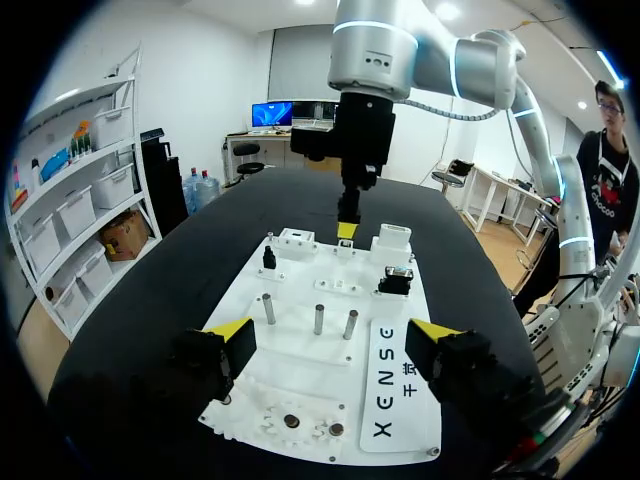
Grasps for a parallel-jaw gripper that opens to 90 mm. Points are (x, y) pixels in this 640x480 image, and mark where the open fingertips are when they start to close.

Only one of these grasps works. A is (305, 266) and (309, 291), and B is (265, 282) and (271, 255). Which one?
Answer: B

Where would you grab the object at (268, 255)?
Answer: [[249, 266], [293, 268]]

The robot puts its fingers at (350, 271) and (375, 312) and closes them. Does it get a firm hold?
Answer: No

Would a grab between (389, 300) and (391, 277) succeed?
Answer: Yes

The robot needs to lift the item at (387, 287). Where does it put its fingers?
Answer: [[373, 271], [415, 307]]

